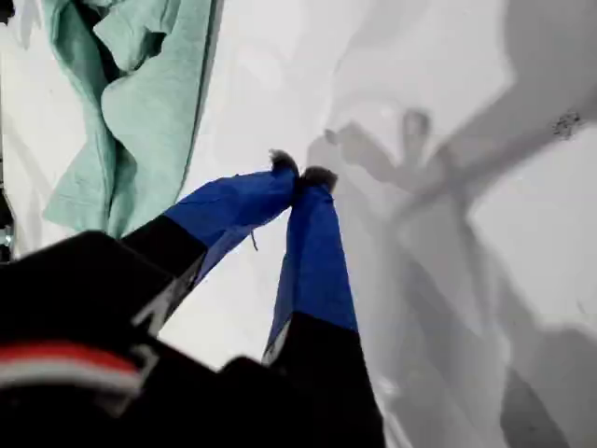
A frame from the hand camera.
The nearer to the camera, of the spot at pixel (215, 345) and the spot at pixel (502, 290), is the spot at pixel (502, 290).
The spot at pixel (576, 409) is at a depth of 13.5 centimetres.
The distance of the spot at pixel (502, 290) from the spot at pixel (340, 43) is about 10.7 centimetres.
